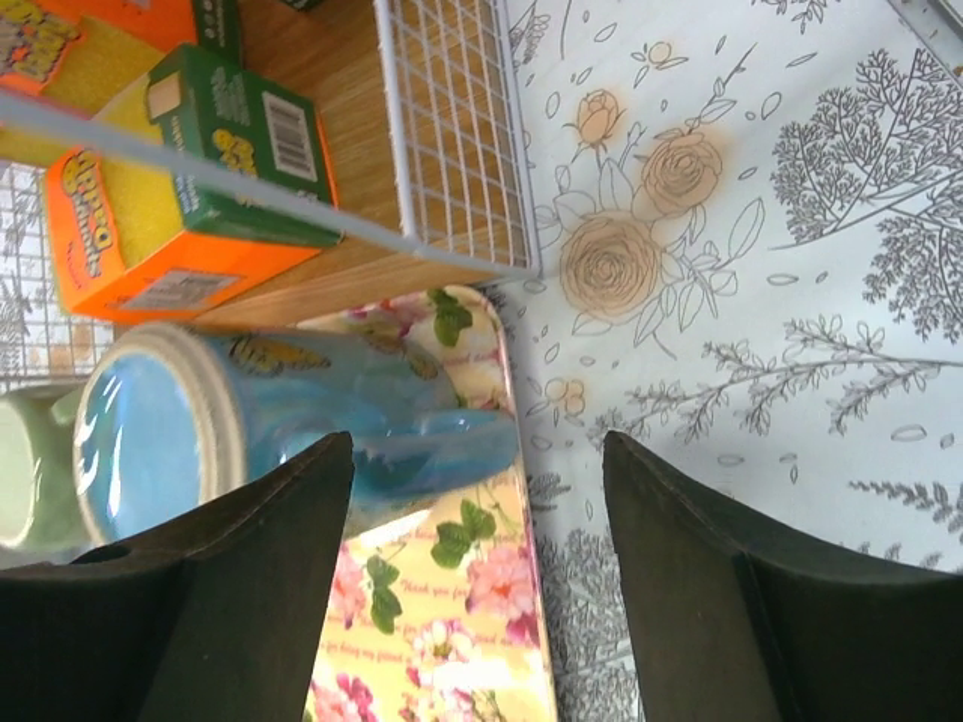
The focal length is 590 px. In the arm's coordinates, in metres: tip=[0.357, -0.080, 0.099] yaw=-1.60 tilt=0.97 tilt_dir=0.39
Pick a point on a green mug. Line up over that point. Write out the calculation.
Green mug: at (41, 519)
Where the gripper would land: (598, 415)
Error right in the picture ≈ -0.233 m
Error up in the picture ≈ -0.053 m
Picture right, in the arm's axes = (cos(yaw), sin(yaw)) = (cos(-1.60), sin(-1.60)) = (-0.029, -1.000)
Picture up, in the arm's axes = (-sin(yaw), cos(yaw)) = (1.000, -0.029)
Move = error right × picture right + error up × picture up = -0.233 × (-0.029, -1.000) + (-0.053) × (1.000, -0.029) = (-0.046, 0.235) m
Goal = tip + move = (0.357, -0.080) + (-0.046, 0.235) = (0.311, 0.155) m
Length of the move = √((-0.046)² + 0.235²) = 0.239 m
Lined up before moving (within 0.02 m)? 0.239 ≥ 0.02, so no
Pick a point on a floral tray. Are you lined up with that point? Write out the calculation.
Floral tray: at (432, 638)
Where the gripper would land: (598, 415)
Error right in the picture ≈ -0.076 m
Error up in the picture ≈ -0.103 m
Picture right, in the arm's axes = (cos(yaw), sin(yaw)) = (cos(-1.60), sin(-1.60)) = (-0.029, -1.000)
Picture up, in the arm's axes = (-sin(yaw), cos(yaw)) = (1.000, -0.029)
Move = error right × picture right + error up × picture up = -0.076 × (-0.029, -1.000) + (-0.103) × (1.000, -0.029) = (-0.101, 0.079) m
Goal = tip + move = (0.357, -0.080) + (-0.101, 0.079) = (0.256, -0.001) m
Length of the move = √((-0.101)² + 0.079²) = 0.128 m
Lined up (within 0.02 m)? 0.128 ≥ 0.02, so no
